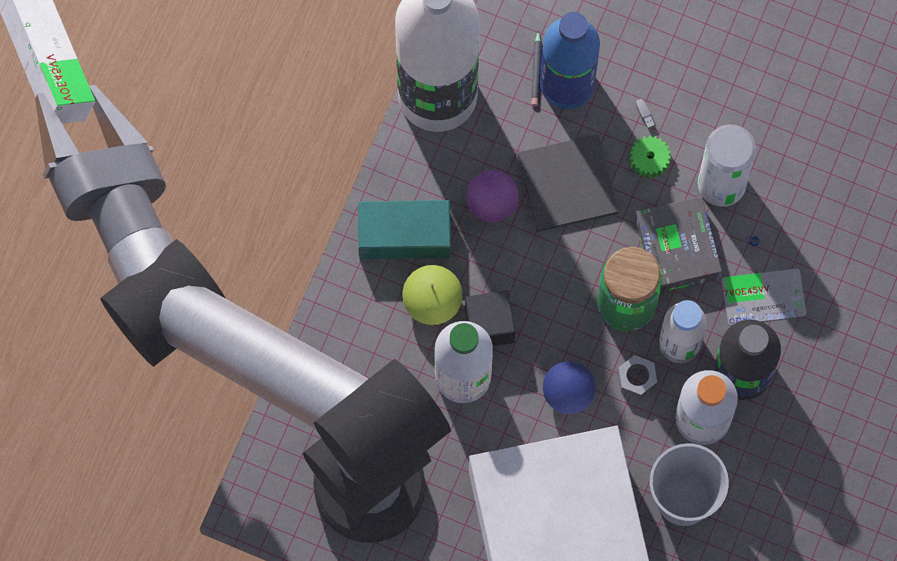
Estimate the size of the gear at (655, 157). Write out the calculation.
Actual size ≈ 4.4 cm
Edge pixels: (630, 154), (670, 159)
Apparent size = √((670 − 630)² + (159 − 154)²) = 40 px
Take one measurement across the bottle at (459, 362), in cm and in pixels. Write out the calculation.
Actual size ≈ 5.9 cm
Edge pixels: (435, 362), (491, 362)
Apparent size = 491 − 435 = 56 px
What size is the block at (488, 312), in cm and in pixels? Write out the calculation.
Actual size ≈ 5.6 cm
Edge pixels: (485, 294), (494, 345)
Apparent size = √((494 − 485)² + (345 − 294)²) = 52 px
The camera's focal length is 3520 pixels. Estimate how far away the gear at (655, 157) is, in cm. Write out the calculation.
Distance = focal length × actual size ÷ apparent size = 3520 × 4.4 ÷ 40 = 387.2 cm
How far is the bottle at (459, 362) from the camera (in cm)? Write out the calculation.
Distance = focal length × actual size ÷ apparent size = 3520 × 5.9 ÷ 56 = 370.9 cm
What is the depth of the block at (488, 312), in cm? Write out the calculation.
Distance = focal length × actual size ÷ apparent size = 3520 × 5.6 ÷ 52 = 379.1 cm
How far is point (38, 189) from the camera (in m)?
4.803
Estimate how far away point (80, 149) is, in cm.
481.9
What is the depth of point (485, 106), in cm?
388.4
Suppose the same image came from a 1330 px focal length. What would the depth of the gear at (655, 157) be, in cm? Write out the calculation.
Distance = focal length × actual size ÷ apparent size = 1330 × 4.4 ÷ 40 = 146.3 cm
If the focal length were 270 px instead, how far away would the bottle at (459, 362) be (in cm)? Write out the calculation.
Distance = focal length × actual size ÷ apparent size = 270 × 5.9 ÷ 56 = 28.4 cm
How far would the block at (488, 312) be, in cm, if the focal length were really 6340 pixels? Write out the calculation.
Distance = focal length × actual size ÷ apparent size = 6340 × 5.6 ÷ 52 = 682.8 cm
